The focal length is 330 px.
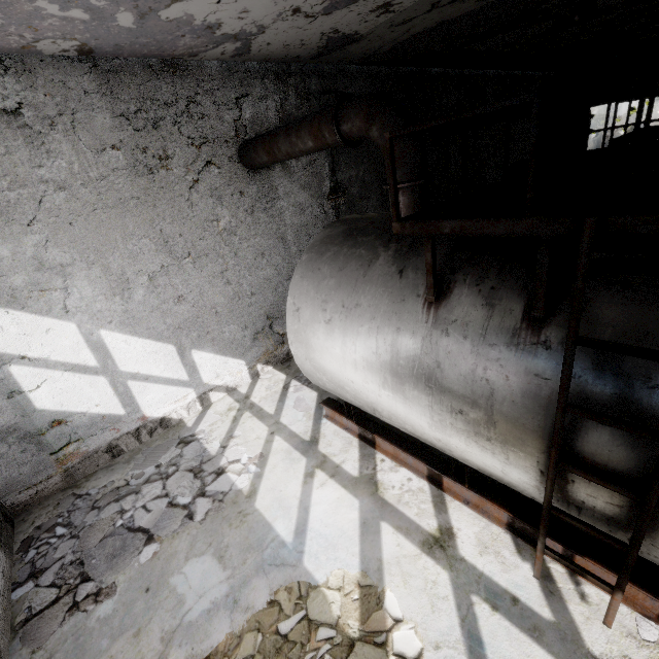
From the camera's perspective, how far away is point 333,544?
4512 mm

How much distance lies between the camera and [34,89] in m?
5.04

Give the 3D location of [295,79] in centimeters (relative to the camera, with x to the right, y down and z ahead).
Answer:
(-81, -590, 778)

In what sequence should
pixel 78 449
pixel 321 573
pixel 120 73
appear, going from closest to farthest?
pixel 321 573
pixel 120 73
pixel 78 449

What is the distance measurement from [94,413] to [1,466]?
1504mm

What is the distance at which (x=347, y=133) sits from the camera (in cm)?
500

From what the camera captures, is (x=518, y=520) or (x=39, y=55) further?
(x=39, y=55)

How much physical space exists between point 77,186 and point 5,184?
35.6 inches

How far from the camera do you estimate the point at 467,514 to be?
14.9ft

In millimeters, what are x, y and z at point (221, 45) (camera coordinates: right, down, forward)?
(-1958, -5162, 5996)

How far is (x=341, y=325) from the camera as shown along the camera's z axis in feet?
15.3

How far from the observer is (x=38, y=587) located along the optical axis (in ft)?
15.5

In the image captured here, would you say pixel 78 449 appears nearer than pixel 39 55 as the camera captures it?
No

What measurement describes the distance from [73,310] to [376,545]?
6.33m

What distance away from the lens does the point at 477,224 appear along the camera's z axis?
2.54m

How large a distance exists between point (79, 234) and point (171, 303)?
1.94 m

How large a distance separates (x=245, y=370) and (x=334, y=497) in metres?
4.38

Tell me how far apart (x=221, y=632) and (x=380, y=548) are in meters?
2.09

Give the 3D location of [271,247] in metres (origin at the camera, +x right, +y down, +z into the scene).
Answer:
(-1.46, -2.06, 8.30)

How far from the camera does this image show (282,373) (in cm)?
875

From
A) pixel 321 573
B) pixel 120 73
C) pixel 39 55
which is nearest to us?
pixel 321 573

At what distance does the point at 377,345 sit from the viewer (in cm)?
419

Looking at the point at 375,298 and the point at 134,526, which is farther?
the point at 134,526
